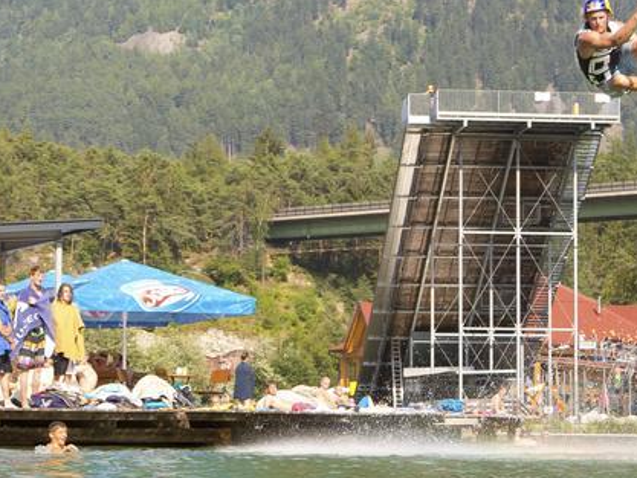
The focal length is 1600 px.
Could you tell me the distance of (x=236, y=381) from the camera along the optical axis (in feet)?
96.0

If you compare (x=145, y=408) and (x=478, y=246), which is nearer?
(x=145, y=408)

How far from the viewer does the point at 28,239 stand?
100 ft

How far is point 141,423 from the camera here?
23.3 metres

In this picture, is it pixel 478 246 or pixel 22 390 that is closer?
pixel 22 390

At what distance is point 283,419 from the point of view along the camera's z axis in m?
24.4

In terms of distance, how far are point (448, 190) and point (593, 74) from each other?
32272mm

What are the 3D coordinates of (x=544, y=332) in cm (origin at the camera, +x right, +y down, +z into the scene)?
(690, 284, 4896)

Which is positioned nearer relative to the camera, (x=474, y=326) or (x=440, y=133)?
(x=440, y=133)

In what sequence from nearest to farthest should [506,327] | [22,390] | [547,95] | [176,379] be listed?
[22,390] < [176,379] < [547,95] < [506,327]

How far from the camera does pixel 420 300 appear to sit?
5110cm

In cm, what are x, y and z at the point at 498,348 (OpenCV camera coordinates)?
(609, 371, 5420)

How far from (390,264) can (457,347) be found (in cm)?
711

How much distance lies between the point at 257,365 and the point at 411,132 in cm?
2808

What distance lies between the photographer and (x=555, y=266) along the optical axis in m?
49.9

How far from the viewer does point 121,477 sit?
17990 mm

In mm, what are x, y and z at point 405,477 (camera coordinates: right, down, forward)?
(1030, 2819, 19024)

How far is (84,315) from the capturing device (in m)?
32.5

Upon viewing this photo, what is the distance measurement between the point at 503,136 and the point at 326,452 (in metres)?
21.4

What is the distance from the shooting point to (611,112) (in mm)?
43377

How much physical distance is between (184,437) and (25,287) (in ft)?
12.2

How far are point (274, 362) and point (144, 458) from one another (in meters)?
58.8

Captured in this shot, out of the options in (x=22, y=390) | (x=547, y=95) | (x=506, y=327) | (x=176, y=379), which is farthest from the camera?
(x=506, y=327)
